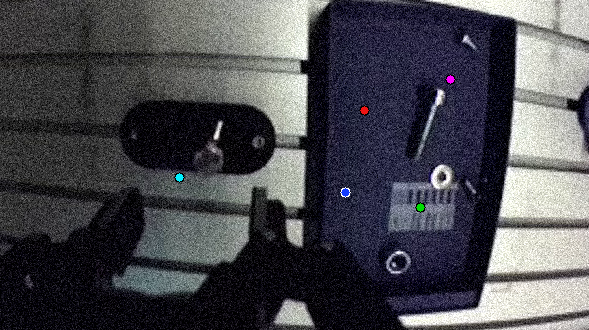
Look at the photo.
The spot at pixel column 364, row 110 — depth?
Looks like 0.264 m.
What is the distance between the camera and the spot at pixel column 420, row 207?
Around 0.282 m.
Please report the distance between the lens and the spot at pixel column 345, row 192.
About 0.276 m.
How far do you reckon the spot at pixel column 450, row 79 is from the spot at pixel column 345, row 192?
Roughly 0.106 m in a straight line.
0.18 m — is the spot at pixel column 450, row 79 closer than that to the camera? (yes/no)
no
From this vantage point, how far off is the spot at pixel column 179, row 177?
0.276 m or so.
